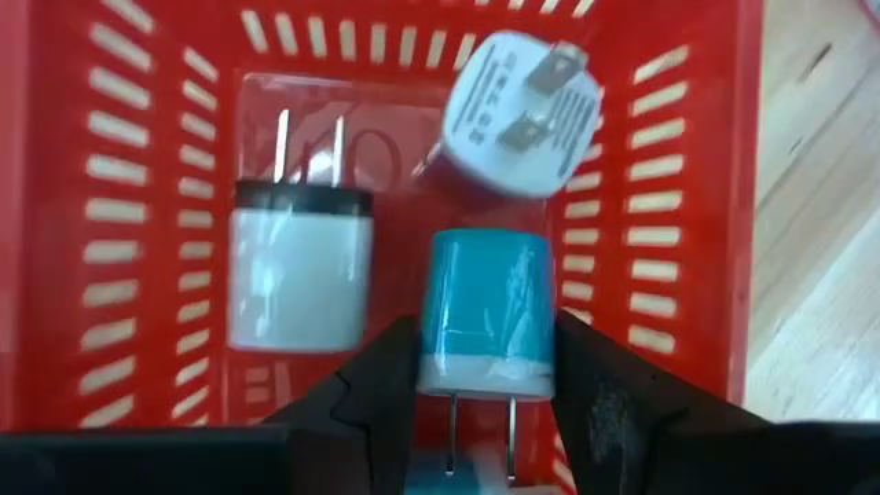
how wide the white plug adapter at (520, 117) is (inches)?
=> 1.2 inches
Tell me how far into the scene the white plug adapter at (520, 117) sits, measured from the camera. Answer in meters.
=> 0.087 meters
